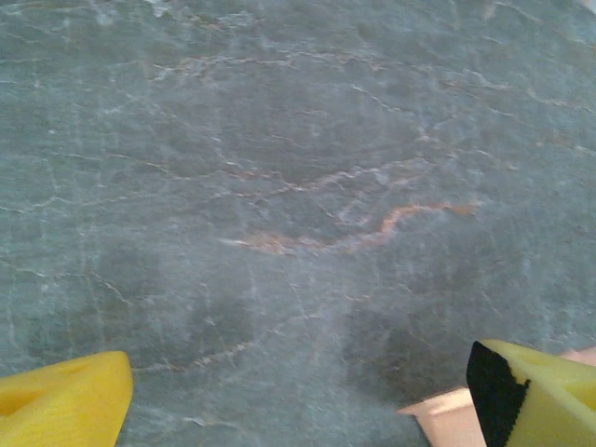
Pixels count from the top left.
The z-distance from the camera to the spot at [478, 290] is 23.9cm.
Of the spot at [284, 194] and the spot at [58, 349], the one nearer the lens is the spot at [58, 349].
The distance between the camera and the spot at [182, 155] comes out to 16.9cm.
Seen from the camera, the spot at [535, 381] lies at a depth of 6.9cm.
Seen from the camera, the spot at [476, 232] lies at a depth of 24.4cm.
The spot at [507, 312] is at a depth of 24.8cm.
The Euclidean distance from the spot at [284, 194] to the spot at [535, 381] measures 13.7cm.
